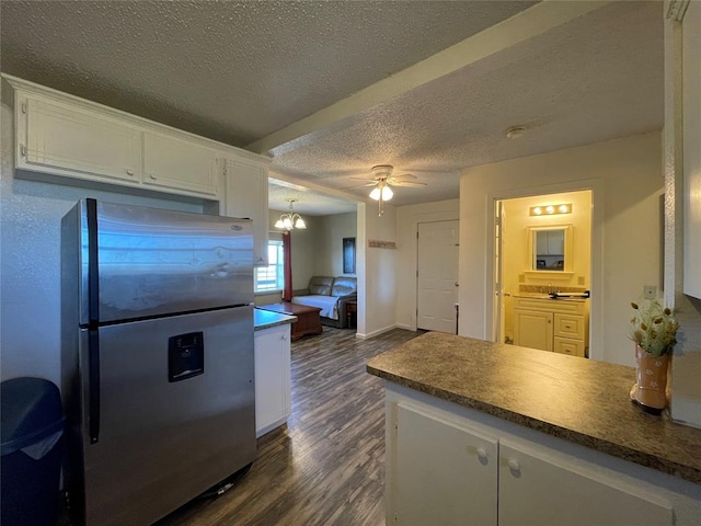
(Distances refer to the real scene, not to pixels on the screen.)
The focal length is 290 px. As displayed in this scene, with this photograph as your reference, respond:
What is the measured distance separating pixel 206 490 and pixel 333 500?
74cm

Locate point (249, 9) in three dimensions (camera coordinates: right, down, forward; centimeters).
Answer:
(-40, -100, 113)

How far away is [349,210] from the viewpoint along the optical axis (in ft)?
20.7

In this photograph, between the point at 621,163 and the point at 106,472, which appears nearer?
the point at 106,472

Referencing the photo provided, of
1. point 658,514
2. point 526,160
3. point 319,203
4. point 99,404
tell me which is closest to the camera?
point 658,514

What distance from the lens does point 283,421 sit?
2336 mm

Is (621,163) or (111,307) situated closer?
(111,307)

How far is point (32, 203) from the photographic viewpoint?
1615 millimetres

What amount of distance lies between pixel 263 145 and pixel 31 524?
2.49 m

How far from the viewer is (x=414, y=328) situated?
5328 millimetres

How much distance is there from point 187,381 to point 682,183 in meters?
2.17

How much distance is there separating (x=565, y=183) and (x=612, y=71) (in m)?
1.21

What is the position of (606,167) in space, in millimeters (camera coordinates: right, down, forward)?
(2100, -787, 2344)

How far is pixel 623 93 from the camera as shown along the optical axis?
5.50 feet

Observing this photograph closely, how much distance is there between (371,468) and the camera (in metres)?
1.89

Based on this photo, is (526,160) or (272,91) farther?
(526,160)

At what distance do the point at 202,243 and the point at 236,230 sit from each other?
0.22m

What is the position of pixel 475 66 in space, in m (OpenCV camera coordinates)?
(0.58, -0.91, 1.32)

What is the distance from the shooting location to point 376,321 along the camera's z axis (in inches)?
197

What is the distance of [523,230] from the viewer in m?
4.12

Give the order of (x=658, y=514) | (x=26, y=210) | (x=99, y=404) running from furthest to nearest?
(x=26, y=210)
(x=99, y=404)
(x=658, y=514)

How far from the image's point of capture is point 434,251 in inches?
202

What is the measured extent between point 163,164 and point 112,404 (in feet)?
4.47
